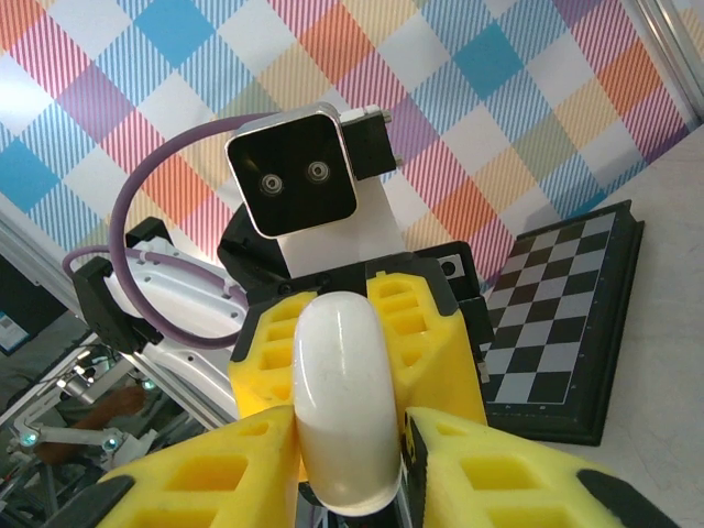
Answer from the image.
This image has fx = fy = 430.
Query: Say whether I should move up or down, in my camera's view, to point at the case at (347, 396). Tell me briefly.
Result: Up, in the image.
